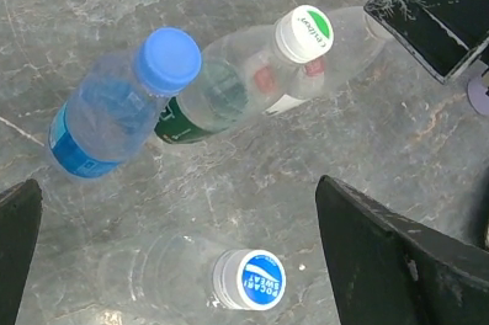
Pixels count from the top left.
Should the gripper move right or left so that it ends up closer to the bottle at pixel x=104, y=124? left
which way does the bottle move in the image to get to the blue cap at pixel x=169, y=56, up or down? up
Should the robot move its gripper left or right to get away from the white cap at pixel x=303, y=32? left
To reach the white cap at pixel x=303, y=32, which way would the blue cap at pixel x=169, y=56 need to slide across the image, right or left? right
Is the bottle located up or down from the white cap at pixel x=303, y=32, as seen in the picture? down
